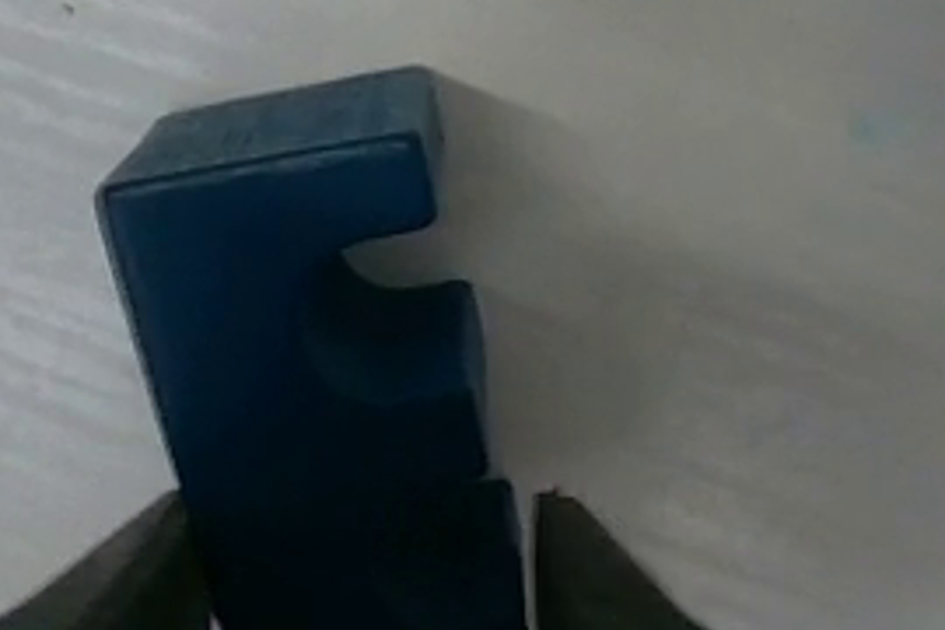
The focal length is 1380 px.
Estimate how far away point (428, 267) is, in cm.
15.0
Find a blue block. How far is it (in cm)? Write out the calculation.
Location: (316, 393)
Endpoints: (165, 440), (481, 378)
Size in the image = √((481 - 165)² + (440 - 378)²) = 322 px
Physical size ≈ 3.0 cm
Depth = focal length · physical size / size in the image = 1380 · 3.0 / 322 = 12.9 cm
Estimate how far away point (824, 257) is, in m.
0.149
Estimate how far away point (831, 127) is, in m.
0.143
